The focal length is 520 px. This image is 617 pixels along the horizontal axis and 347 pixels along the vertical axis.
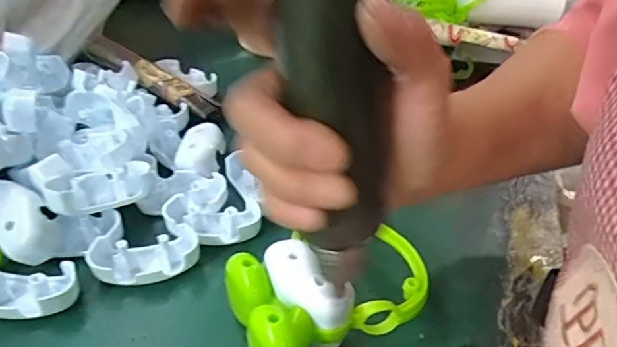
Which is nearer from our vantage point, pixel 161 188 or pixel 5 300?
pixel 5 300

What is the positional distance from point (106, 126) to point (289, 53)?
0.271 metres

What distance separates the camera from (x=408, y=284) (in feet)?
1.085

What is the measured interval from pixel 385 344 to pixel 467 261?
0.105 meters

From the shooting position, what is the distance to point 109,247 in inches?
14.22

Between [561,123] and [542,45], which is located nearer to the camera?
[561,123]

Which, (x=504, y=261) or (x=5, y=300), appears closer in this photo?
(x=5, y=300)

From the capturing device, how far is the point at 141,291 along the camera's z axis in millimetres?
355

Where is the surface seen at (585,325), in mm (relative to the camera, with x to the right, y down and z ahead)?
(116, 64, 205)

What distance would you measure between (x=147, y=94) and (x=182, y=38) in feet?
1.105

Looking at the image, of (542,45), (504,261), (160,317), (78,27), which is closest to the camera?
(542,45)

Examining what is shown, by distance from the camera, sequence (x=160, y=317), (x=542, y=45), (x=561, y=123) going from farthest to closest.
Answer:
(x=160, y=317), (x=542, y=45), (x=561, y=123)

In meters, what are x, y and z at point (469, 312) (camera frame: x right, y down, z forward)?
(0.113, 0.097, 0.351)

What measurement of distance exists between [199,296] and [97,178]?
0.113 m

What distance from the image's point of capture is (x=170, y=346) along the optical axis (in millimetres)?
327

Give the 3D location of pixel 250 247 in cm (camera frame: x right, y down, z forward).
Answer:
(-4.2, 5.4, 38.8)

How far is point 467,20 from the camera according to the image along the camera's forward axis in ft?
2.238

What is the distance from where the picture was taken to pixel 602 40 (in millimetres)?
246

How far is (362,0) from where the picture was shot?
0.534 feet

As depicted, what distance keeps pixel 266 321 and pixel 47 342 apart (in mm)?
138

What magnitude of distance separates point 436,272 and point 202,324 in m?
0.168

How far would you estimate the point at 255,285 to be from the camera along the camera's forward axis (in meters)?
0.312

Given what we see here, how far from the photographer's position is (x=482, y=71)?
0.729 meters
